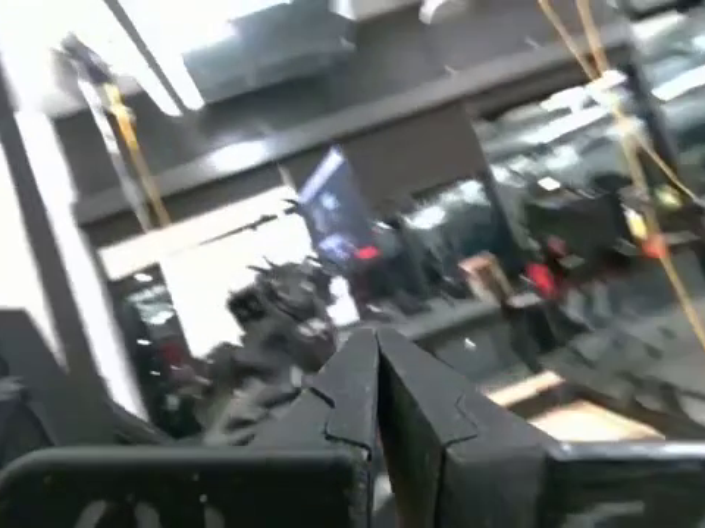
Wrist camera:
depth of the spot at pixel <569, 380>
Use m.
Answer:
0.85
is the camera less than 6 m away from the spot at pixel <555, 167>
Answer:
yep
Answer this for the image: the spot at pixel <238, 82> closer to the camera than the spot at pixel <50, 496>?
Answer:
nope
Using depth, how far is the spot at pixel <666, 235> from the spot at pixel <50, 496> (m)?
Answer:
3.16
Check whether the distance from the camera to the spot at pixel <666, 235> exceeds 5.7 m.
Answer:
nope
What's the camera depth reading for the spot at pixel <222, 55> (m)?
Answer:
3.14
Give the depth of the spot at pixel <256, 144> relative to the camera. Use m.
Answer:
3.30
